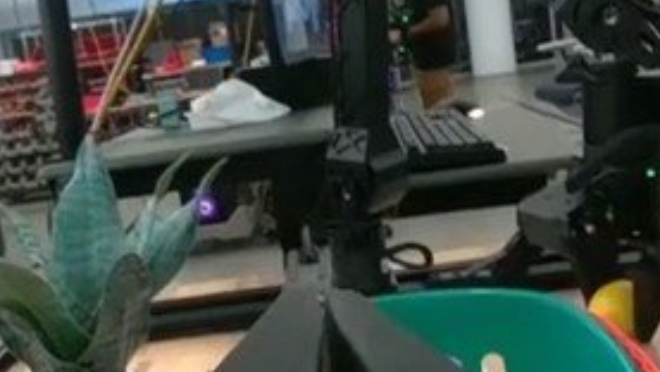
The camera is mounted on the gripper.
(1) Does pixel (x=67, y=103) or pixel (x=363, y=70) sit farther from the camera?
Solution: Pixel (x=67, y=103)
(2) What's the distance to pixel (x=282, y=137) from the camera position?
Solution: 1091 millimeters
(3) Give an estimate of the distance between pixel (x=363, y=70) and pixel (x=646, y=363).
Solution: 364 millimeters
(4) In the actual world, pixel (x=67, y=103) is how far from pixel (x=654, y=306)?
Solution: 801 millimeters
(5) Need to know the nearer one: pixel (x=36, y=301) or pixel (x=654, y=306).
Solution: Pixel (x=36, y=301)
(6) does pixel (x=91, y=363) sit further than 900 millimeters away from the lens
Solution: Nope
